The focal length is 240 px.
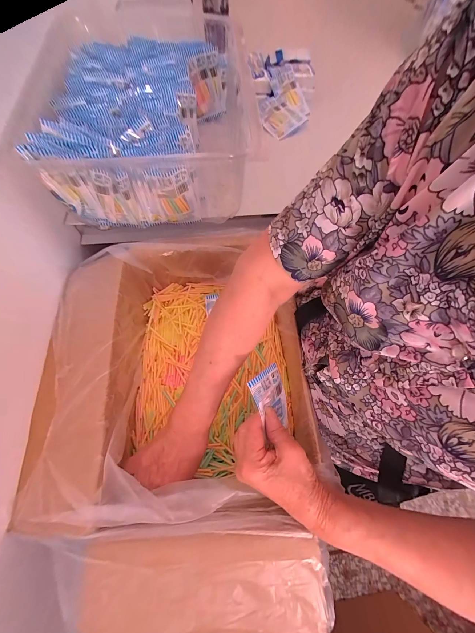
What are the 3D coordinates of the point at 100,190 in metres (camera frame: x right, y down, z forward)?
(-0.203, -0.186, 0.379)

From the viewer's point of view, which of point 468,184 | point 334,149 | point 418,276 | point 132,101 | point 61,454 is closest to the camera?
point 468,184

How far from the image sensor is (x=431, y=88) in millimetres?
141

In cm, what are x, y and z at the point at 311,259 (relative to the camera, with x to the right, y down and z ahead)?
(7.2, -5.3, 22.8)

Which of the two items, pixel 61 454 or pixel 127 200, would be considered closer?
pixel 61 454

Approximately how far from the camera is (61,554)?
0.766 ft

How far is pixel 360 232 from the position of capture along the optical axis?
0.204 m

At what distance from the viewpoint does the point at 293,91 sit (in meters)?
0.612

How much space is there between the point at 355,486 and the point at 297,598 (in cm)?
17.3

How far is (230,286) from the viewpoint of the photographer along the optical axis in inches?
10.76

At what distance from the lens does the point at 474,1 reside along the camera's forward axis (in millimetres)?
129

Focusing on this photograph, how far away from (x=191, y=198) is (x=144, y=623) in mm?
523

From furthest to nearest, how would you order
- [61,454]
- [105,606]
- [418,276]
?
[61,454] → [105,606] → [418,276]

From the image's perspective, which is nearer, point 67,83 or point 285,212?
point 285,212

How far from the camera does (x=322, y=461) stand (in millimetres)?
267

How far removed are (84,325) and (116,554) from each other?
0.276 meters

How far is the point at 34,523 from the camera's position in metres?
0.254

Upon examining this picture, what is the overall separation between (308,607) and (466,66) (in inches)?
17.04

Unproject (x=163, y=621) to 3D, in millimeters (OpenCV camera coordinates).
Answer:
(-70, 292, 204)

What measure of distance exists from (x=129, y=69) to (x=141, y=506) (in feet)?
2.327

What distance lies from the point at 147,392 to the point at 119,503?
7.66 inches

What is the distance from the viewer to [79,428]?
0.288 metres

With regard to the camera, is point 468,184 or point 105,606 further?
point 105,606
